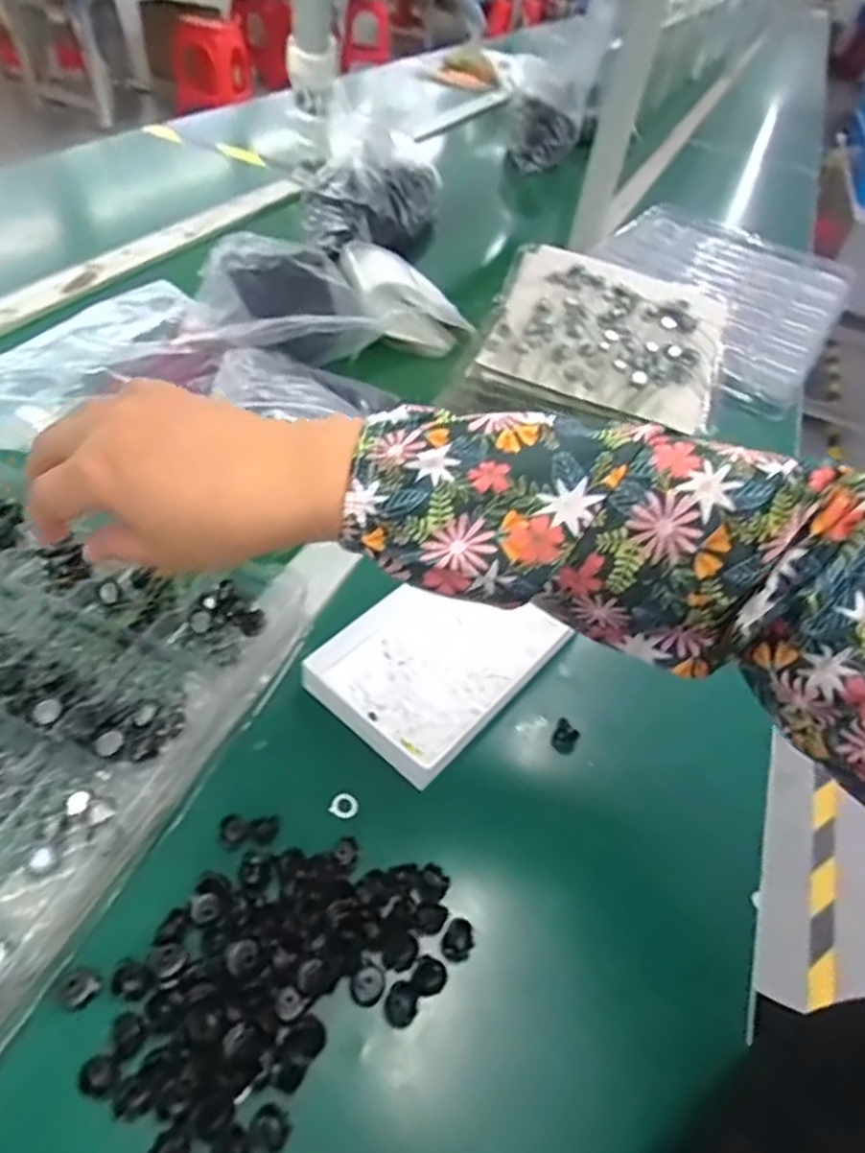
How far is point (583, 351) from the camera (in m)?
0.57
